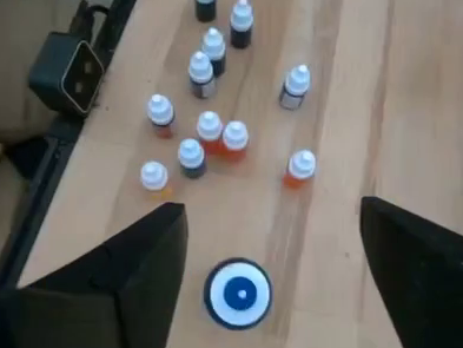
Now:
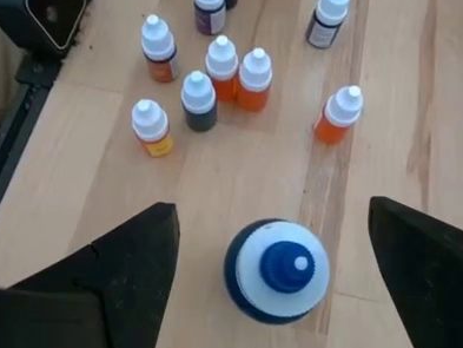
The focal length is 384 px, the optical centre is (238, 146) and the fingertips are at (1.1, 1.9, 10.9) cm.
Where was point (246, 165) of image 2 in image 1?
[229, 206]
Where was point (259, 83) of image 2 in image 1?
[238, 145]
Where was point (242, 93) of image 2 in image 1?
[225, 151]
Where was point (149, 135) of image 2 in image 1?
[153, 187]
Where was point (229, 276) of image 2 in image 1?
[206, 298]
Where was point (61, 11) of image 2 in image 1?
[86, 83]
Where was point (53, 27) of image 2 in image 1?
[79, 97]
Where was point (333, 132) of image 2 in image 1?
[296, 182]
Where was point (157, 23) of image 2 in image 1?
[160, 100]
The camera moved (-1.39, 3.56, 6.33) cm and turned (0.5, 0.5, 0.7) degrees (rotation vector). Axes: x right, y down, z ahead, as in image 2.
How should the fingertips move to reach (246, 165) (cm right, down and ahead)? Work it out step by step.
Match in image 1: (229, 206)
Lens distortion: small
Without the rotation = (229, 206) rotated by (-0.5, -0.5, -0.7) degrees = (226, 210)
Disparity in y = 210 - 165 = 45 px
Pixels from centre = 210 - 146 = 64 px
Depth = (focal length * move down - pixels from centre * move ahead) / disparity = (384 * 3.56 - 64 * 6.33) / 45 = (1367.04 - 405.12) / 45 = 961.92 / 45 = 21.4 cm
Right of the camera = (x - centre x) * depth / focal length = (246 - 238) * 21.4 / 384 = 0.4 cm
Down from the camera = (y - centre y) * depth / focal length = (165 - 146) * 21.4 / 384 = 1.1 cm
From the fingertips = (right, down, depth) - fingertips = (0.4, 1.1, 21.4) - (1.1, 1.9, 10.9) = (-0.7, -0.8, 10.5) cm
Would the fingertips close on that exact spot? no
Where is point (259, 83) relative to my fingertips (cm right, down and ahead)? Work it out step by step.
Match in image 1: (238, 145)
Lens distortion: small
Without the rotation = (238, 145) rotated by (-0.5, -0.5, -0.7) degrees = (235, 148)
Disparity in y = 148 - 83 = 65 px
Pixels from centre = 148 - 146 = 2 px
Depth = (focal length * move down - pixels from centre * move ahead) / disparity = (384 * 3.56 - 2 * 6.33) / 65 = (1367.04 - 12.66) / 65 = 1354.38 / 65 = 20.8 cm
Right of the camera = (x - centre x) * depth / focal length = (259 - 238) * 20.8 / 384 = 1.1 cm
Down from the camera = (y - centre y) * depth / focal length = (83 - 146) * 20.8 / 384 = -3.4 cm
From the fingertips = (right, down, depth) - fingertips = (1.1, -3.4, 20.8) - (1.1, 1.9, 10.9) = (0.0, -5.3, 9.9) cm
Would the fingertips close on that exact spot? no
